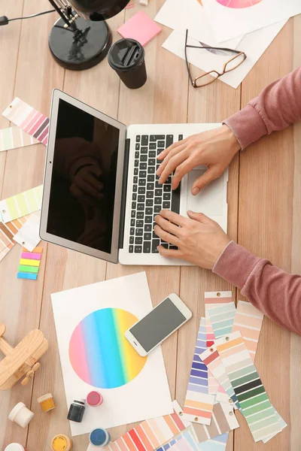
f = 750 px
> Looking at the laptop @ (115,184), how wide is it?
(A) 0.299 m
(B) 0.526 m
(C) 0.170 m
A
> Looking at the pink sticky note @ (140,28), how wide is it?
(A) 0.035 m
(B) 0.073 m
B
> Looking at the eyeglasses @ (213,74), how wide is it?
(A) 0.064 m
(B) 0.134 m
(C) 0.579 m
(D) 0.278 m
B
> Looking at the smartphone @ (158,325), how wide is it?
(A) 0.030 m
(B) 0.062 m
B
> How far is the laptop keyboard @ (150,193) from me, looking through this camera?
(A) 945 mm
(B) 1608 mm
B
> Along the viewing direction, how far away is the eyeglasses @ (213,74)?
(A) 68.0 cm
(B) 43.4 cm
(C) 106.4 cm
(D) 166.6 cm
D
